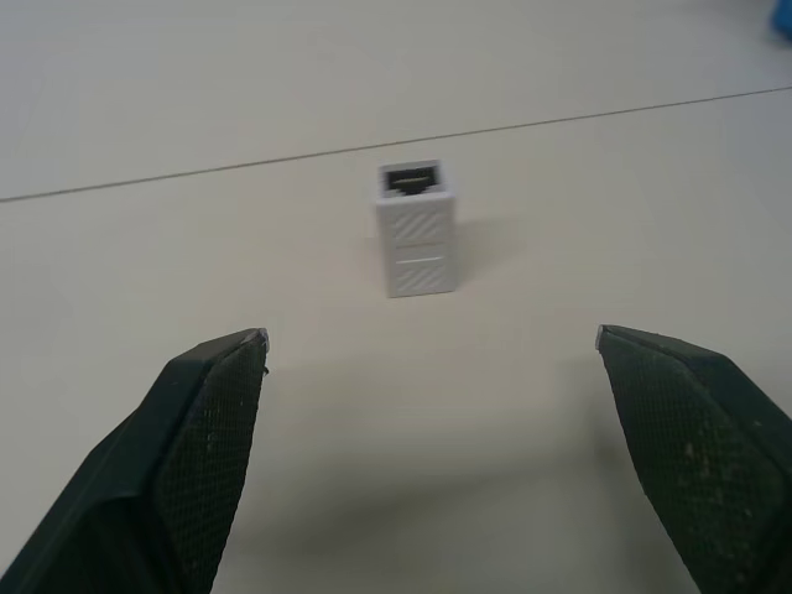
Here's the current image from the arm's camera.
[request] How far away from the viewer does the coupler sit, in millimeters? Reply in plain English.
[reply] The depth is 126 mm.
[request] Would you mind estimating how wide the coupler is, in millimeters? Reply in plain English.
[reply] Around 19 mm, I'd say.
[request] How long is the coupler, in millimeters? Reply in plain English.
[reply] 38 mm end to end.
